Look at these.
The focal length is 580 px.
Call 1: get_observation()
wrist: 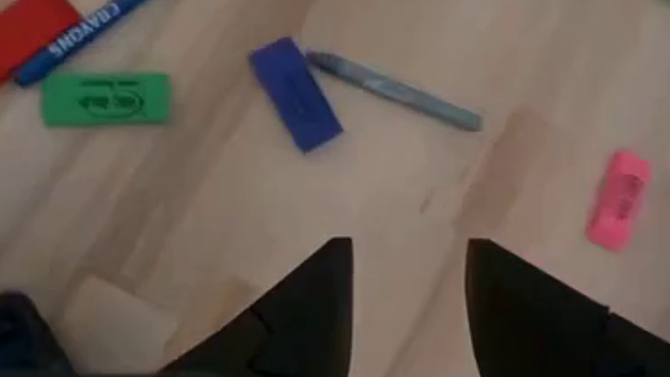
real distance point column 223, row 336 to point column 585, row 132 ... 26.8 cm
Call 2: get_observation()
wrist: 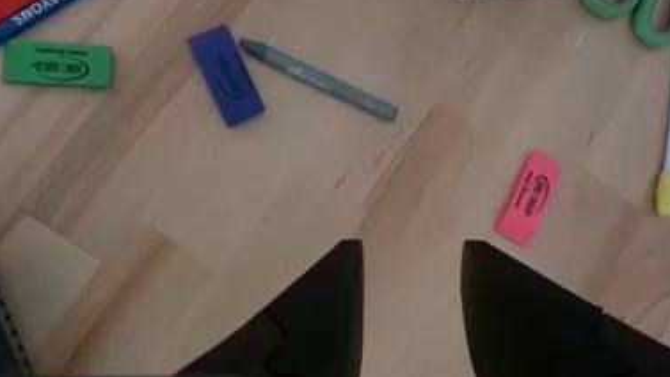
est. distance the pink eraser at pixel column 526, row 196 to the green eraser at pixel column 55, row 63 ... 24.7 cm
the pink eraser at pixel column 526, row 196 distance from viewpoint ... 31.1 cm
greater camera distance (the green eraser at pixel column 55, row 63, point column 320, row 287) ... the green eraser at pixel column 55, row 63
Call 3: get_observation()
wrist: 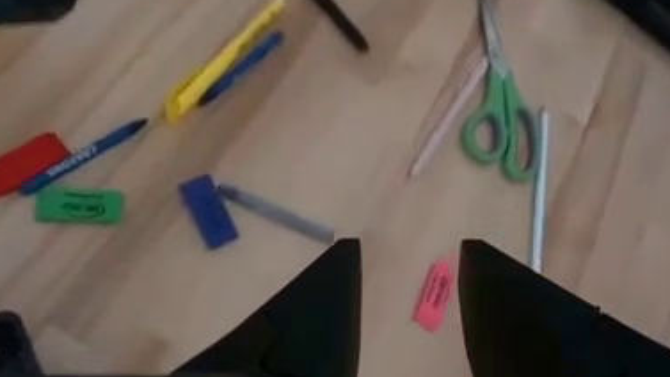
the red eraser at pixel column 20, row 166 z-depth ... 35.6 cm
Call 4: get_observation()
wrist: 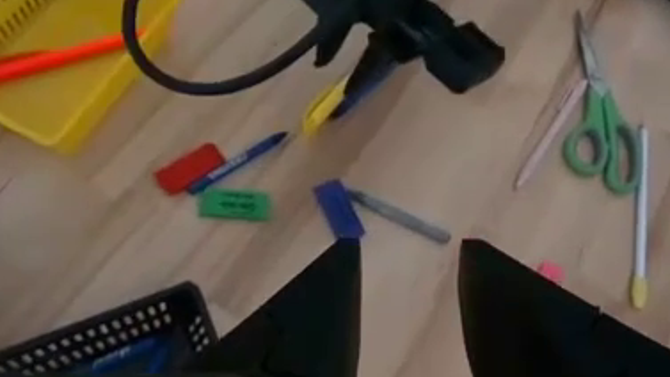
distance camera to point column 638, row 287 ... 46.4 cm
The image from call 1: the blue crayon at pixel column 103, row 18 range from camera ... 23.6 cm
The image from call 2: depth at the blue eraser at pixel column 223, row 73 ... 28.6 cm
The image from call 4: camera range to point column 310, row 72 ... 48.0 cm
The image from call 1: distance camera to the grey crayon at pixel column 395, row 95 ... 26.4 cm
